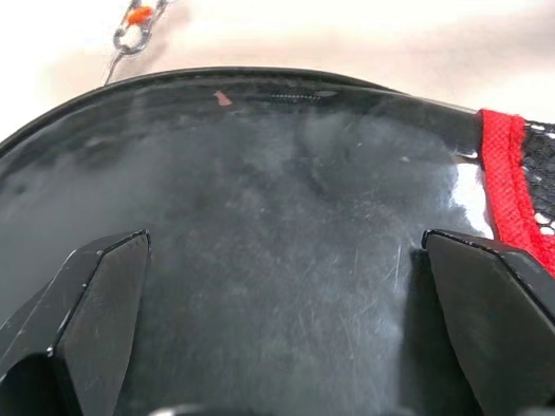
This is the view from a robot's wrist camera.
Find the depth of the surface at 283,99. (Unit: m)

~0.140 m

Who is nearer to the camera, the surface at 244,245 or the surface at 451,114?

The surface at 244,245

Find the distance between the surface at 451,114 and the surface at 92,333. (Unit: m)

~0.116 m

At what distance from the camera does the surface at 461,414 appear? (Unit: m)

~0.084 m

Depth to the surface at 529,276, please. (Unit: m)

~0.073 m

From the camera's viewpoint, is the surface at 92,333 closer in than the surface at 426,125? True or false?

True

